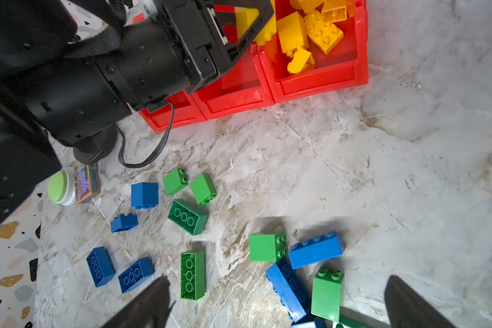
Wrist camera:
Input: Swiping the green square brick at x=329, y=278 toward the gripper: left or right, from the camera's view?
Output: left
Input: Of two statements, 'the green square brick at x=329, y=278 is left of the centre' and 'the green square brick at x=329, y=278 is right of the centre', which is true, the second or the first?
Output: the second
